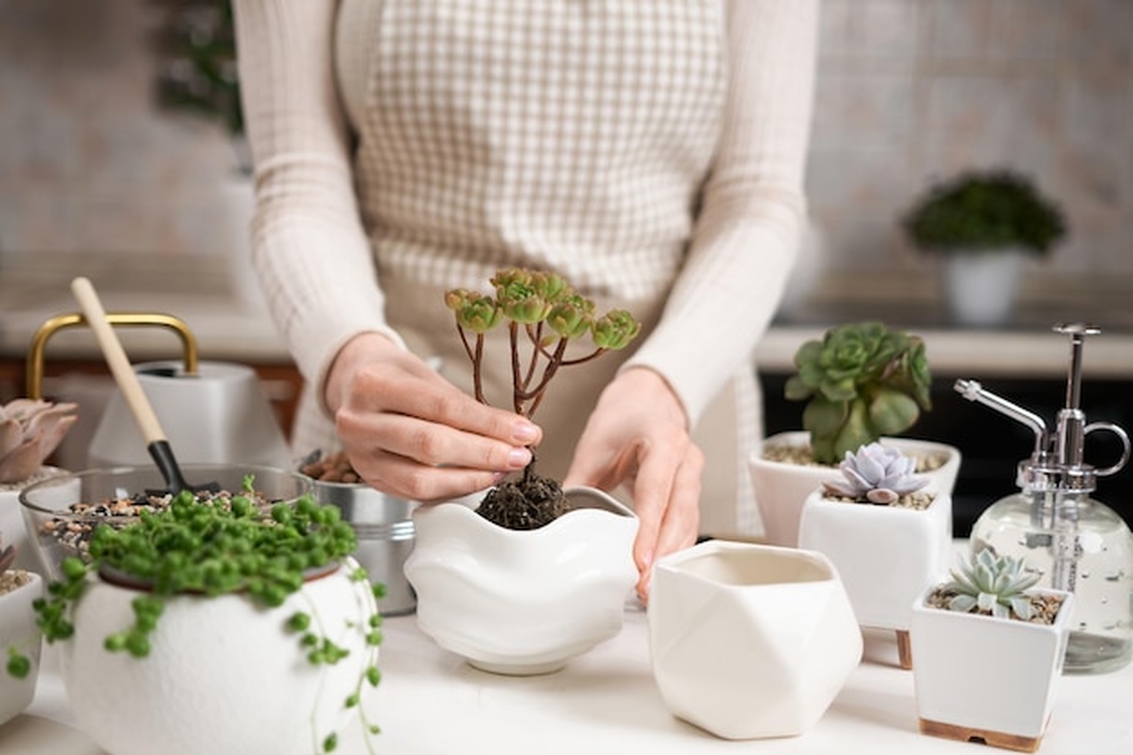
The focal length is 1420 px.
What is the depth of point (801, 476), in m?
1.05
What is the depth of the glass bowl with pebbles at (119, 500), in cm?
94.6
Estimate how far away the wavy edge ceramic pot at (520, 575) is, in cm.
84.4
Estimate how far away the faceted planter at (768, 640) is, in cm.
77.7
